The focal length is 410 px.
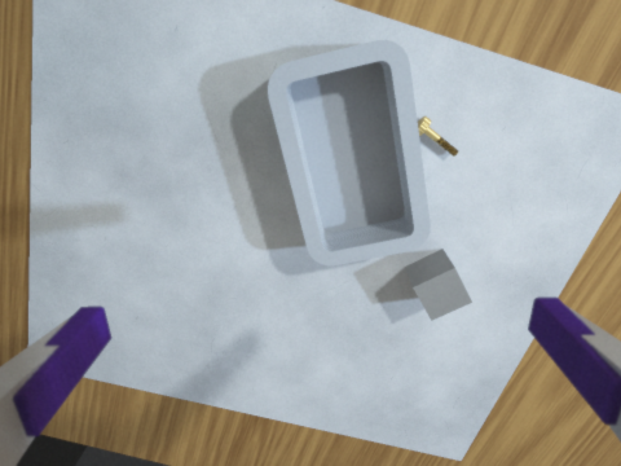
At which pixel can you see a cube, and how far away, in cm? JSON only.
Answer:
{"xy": [437, 285], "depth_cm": 21.3}

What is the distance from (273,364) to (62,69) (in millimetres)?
202

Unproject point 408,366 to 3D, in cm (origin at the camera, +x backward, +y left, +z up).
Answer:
(-26.4, -6.4, -8.7)

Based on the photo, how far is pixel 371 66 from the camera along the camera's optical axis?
0.634 ft

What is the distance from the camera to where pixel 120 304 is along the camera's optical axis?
0.25 metres

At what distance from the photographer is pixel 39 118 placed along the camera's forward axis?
211mm

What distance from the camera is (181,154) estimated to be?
21.6 cm

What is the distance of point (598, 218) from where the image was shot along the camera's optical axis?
0.727 feet

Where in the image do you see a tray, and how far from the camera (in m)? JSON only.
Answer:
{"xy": [352, 152], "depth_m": 0.209}

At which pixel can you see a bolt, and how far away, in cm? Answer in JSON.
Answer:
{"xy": [435, 136], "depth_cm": 20.1}

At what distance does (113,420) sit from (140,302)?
0.11m

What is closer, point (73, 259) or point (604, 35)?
point (604, 35)

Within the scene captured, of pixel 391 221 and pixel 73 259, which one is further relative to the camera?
pixel 73 259

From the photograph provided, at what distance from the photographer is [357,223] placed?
224 millimetres

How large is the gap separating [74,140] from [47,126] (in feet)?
0.05

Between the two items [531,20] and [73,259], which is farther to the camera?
[73,259]

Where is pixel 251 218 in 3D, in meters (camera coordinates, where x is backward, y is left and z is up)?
(-0.228, 0.033, 0.008)

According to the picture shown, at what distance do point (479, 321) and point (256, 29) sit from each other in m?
0.21

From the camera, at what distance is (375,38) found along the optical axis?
19.1 centimetres

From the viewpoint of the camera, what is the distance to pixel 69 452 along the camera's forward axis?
1.36 meters
